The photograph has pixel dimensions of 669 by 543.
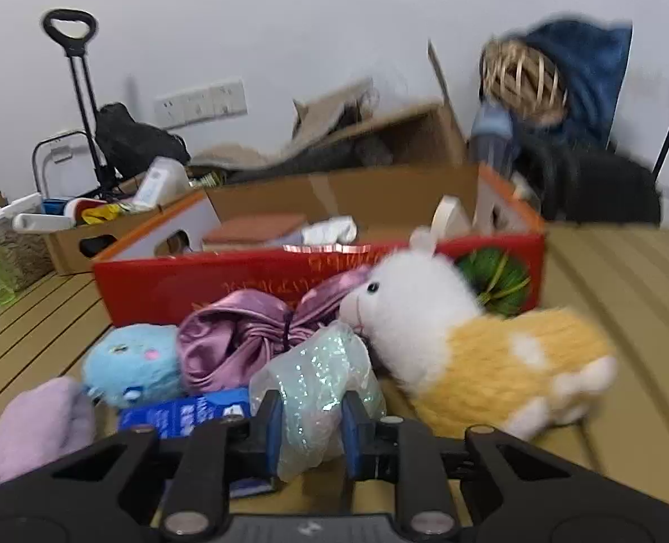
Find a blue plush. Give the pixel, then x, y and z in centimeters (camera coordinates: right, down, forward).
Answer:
[134,366], at (-11.3, 5.3, 21.3)

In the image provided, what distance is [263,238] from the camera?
398mm

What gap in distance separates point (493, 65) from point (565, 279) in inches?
25.57

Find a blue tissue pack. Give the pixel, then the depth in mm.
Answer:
(187, 411), 185 mm

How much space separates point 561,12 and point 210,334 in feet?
3.54

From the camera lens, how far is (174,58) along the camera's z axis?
3.062 ft

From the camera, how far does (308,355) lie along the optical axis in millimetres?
149

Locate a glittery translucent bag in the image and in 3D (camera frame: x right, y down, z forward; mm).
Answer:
(317, 391), at (-6, 41, 137)

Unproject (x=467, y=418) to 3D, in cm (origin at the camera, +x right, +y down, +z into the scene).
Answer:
(5.2, 5.5, 14.8)

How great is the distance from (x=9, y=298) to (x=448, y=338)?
574 millimetres

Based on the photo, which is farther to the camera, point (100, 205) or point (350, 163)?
point (100, 205)

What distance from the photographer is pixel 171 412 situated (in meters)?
0.18

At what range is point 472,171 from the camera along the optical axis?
42.4 cm

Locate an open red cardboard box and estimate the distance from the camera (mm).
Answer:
(311, 268), 254 mm

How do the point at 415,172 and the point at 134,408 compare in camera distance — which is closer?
the point at 134,408

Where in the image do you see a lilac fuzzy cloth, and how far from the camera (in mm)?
[36,428], 156 mm

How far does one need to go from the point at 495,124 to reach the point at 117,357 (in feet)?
1.94

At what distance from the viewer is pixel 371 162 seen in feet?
2.06

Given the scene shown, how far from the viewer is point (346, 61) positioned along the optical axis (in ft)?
2.96

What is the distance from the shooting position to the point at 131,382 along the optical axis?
20.8cm

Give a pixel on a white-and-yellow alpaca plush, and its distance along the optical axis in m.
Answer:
[468, 346], 0.159 m

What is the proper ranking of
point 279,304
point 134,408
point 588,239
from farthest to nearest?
point 588,239
point 279,304
point 134,408

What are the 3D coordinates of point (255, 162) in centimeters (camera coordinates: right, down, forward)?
(-11.3, -16.0, 59.2)
